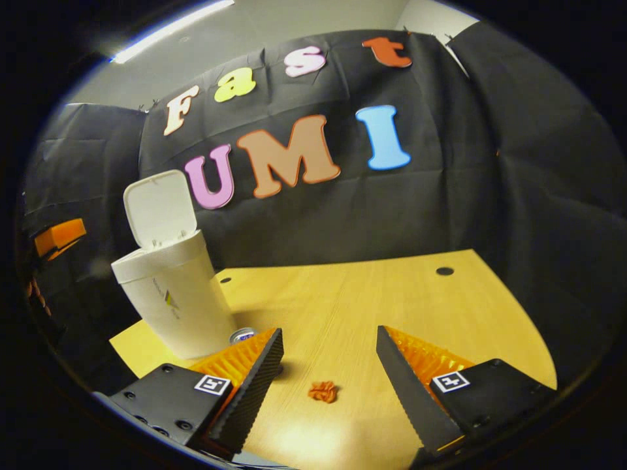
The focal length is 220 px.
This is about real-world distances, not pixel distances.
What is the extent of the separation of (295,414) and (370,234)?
0.698m

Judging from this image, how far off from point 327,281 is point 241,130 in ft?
2.672

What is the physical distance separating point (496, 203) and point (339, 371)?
83.3 cm

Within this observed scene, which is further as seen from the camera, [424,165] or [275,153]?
[275,153]

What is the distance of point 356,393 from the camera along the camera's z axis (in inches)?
8.58

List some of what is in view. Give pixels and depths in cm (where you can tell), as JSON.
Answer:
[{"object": "wooden table", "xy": [369, 294], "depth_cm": 50.3}, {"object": "pop can", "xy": [243, 336]}, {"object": "small orange crumpled paper", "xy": [323, 391], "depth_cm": 23.2}]

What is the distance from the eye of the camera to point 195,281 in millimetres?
340

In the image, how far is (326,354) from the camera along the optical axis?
1.065 ft

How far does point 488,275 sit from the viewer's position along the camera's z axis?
0.414 metres

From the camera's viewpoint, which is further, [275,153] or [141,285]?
[275,153]

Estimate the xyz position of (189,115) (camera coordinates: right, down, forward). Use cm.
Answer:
(-63.3, -71.2, 80.3)

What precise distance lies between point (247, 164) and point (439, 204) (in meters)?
0.792

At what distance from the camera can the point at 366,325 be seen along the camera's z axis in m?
0.382

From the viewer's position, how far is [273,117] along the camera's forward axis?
788 millimetres

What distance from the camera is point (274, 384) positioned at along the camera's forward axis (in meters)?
0.265

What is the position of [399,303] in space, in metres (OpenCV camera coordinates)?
(0.190, 0.169, 0.428)

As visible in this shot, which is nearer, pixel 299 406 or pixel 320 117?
pixel 299 406

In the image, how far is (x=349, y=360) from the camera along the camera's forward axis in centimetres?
29.6
